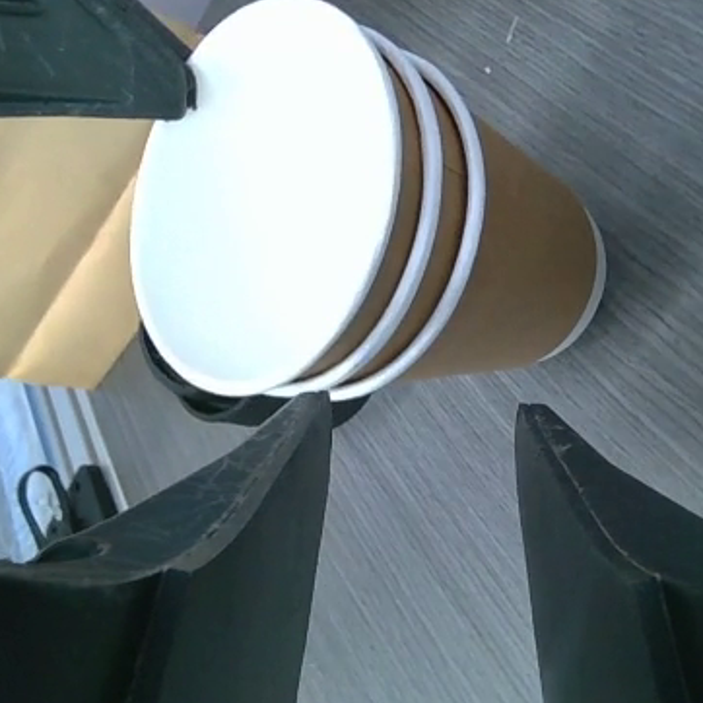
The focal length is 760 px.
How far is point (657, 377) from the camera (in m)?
0.23
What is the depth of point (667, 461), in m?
0.23
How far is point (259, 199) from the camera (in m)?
0.17
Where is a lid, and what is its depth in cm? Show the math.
Location: (265, 204)
Endpoints: (202, 386), (329, 7)
Size in pixels = sqrt((329 - 202)^2 + (386 - 7)^2) = 400 px
Actual size: about 8.6 cm
Depth = focal length * actual size / size in pixels = 760 * 8.6 / 400 = 16.3 cm
